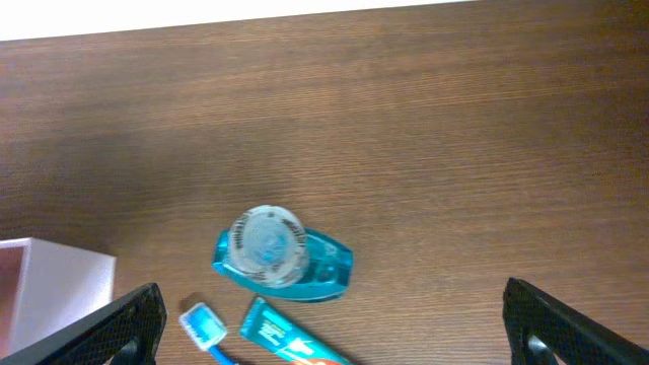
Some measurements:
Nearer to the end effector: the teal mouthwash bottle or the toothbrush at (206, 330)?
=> Go with the teal mouthwash bottle.
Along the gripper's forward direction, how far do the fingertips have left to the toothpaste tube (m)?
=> About 0.124 meters along the axis.
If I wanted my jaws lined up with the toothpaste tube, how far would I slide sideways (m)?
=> Just about 0.044 meters left.
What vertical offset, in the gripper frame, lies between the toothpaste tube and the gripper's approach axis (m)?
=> 0.154 meters down in the wrist view.
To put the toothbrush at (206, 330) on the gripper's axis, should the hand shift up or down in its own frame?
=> You'd move down.
